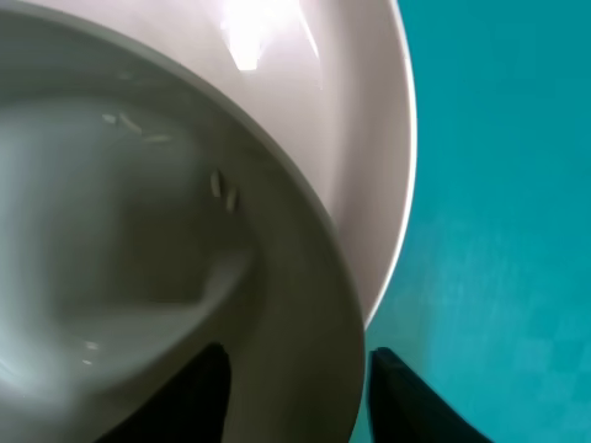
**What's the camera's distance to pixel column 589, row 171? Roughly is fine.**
Estimated at 12 cm.

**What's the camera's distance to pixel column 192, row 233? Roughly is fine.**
Estimated at 12 cm.

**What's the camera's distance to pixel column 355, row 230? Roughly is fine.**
Estimated at 12 cm.

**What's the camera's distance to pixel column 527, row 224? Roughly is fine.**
Estimated at 13 cm.

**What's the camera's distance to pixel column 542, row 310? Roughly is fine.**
Estimated at 13 cm.

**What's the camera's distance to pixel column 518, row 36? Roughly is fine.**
Estimated at 11 cm.

